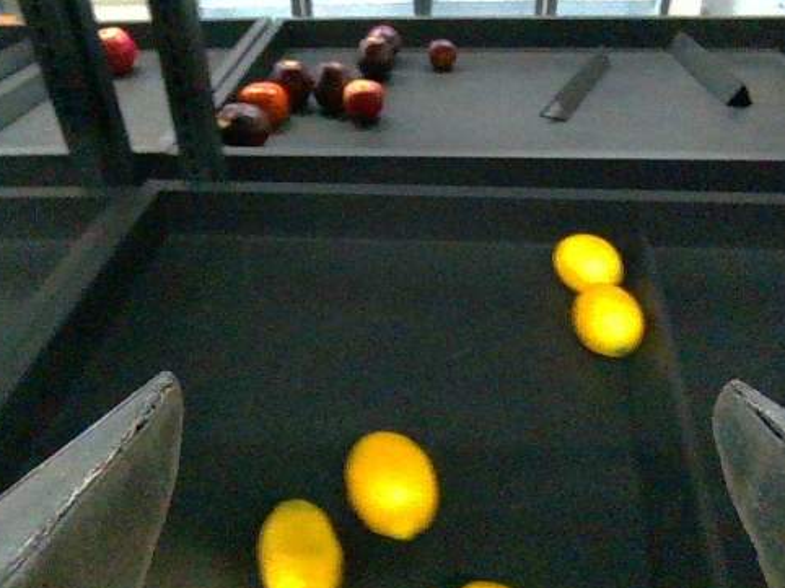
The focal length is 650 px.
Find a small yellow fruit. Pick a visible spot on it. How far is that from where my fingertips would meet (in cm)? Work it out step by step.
Where the fingertips would meet: pixel (445, 401), depth ≈ 10.0 cm
Small yellow fruit: pixel (606, 311), depth ≈ 66.7 cm
Ahead = object depth − fingertip depth = 66.7 − 10.0 = 56.7 cm
Right of the fingertips ≈ 21.0 cm
Down from the fingertips ≈ 3.6 cm
Total distance = √(ahead² + right² + down²) = √(56.7² + 21.0² + 3.6²) = 60.6 cm
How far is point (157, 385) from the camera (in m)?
0.094
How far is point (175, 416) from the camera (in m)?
0.097
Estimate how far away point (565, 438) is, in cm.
60.4
